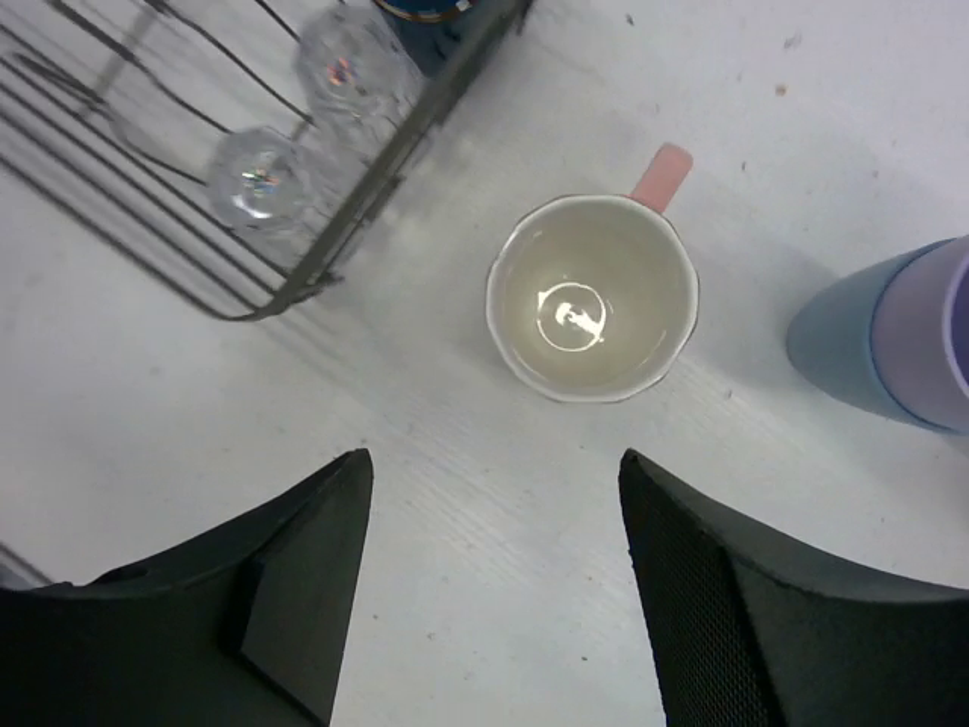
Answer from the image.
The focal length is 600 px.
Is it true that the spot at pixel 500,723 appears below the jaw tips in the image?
yes
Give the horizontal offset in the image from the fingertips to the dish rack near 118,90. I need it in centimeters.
left 22.4
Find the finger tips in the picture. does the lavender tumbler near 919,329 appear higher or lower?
higher
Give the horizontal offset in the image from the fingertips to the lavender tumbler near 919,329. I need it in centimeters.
right 14.9
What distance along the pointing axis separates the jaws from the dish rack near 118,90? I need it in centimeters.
27.1
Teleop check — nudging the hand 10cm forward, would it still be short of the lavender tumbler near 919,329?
no
